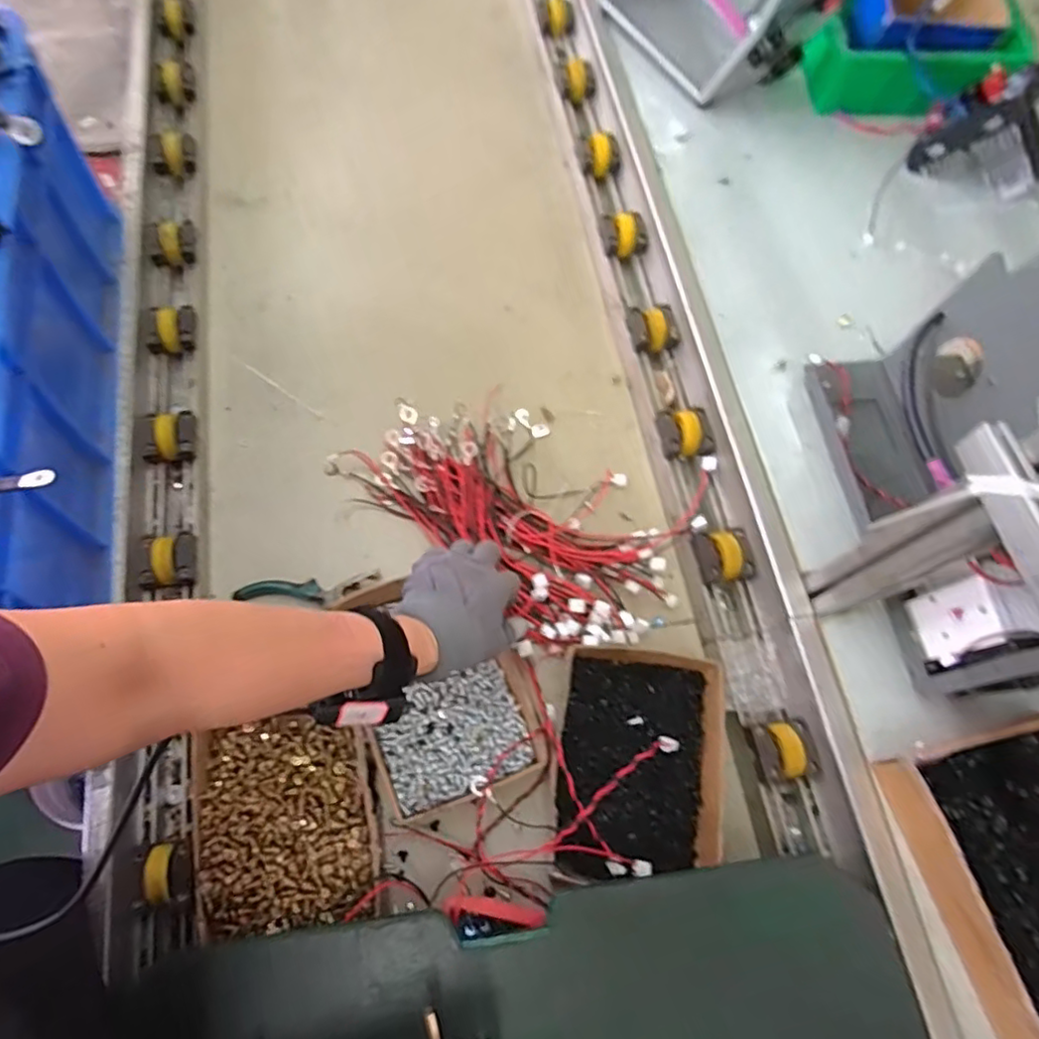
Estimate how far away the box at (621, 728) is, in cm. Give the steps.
Opposite edges: (609, 649), (609, 880)
Physical span ~ 21.3 cm
Apparent span = 880 - 649 = 231 px
Focal length ~ 620 px
Distance = focal length * physical span / apparent span = 620 * 21.3 / 231 = 57.2 cm
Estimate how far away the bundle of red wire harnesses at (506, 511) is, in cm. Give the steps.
Opposite edges: (324, 466), (664, 588)
Physical span ~ 39.9 cm
Apparent span = sqrt((664 - 324)**2 + (588 - 466)**2) = 361 px
Distance = focal length * physical span / apparent span = 620 * 39.9 / 361 = 68.5 cm
